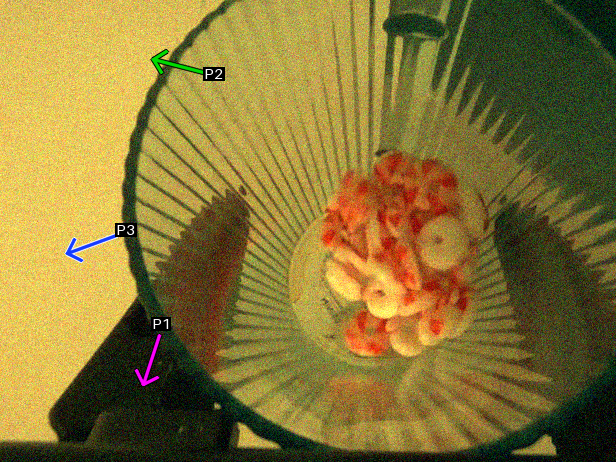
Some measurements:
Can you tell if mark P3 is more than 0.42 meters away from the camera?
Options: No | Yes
No

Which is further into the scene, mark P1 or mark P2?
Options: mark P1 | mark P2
mark P2

